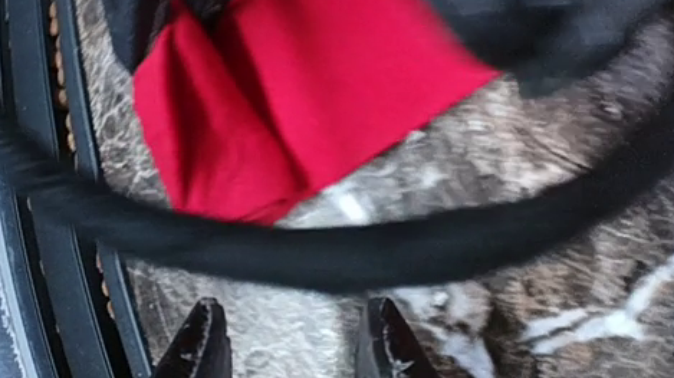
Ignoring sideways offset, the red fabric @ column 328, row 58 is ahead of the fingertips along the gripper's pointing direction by 3 inches.
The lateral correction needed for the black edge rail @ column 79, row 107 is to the left.
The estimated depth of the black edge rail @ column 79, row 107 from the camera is 7 inches.
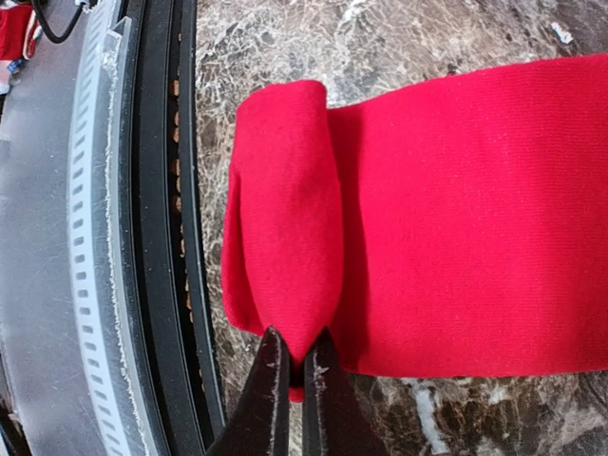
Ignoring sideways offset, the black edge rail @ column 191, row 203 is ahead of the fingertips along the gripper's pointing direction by 2 inches.
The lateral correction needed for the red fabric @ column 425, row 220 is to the right.
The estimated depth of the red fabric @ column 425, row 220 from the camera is 3 inches.
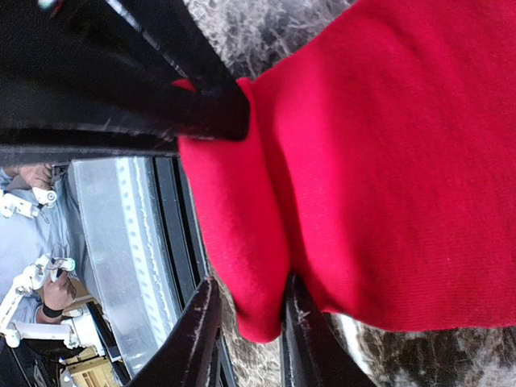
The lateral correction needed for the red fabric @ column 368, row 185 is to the right.
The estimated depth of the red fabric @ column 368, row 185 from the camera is 2 inches.
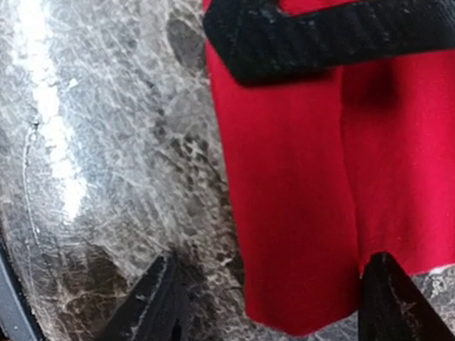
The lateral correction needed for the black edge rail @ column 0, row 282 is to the left.
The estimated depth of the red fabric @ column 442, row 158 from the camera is 4 inches.
